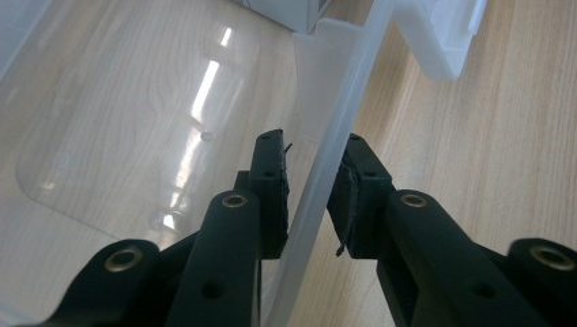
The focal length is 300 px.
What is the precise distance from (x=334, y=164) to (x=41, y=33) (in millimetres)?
231

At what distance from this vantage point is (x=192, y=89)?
182mm

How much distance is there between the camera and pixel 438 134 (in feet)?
0.55

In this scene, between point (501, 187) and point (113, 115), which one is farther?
point (113, 115)

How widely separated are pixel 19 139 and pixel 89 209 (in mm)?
68

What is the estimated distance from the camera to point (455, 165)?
0.16 meters

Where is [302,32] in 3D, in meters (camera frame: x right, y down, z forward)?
(0.009, -0.082, 0.183)

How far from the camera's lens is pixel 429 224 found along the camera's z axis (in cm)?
6.7

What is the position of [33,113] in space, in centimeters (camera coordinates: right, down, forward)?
(-16.2, -3.2, 18.6)

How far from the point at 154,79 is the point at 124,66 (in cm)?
2.4

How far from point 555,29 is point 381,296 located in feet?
0.62

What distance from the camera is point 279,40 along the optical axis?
18.6 centimetres

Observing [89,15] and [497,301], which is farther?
[89,15]

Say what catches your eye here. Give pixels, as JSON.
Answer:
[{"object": "white latch", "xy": [441, 41]}]

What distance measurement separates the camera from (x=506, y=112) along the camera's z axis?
0.17 metres

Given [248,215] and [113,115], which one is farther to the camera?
[113,115]

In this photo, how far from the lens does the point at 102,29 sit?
196 mm

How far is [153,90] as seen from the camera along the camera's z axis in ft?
0.60
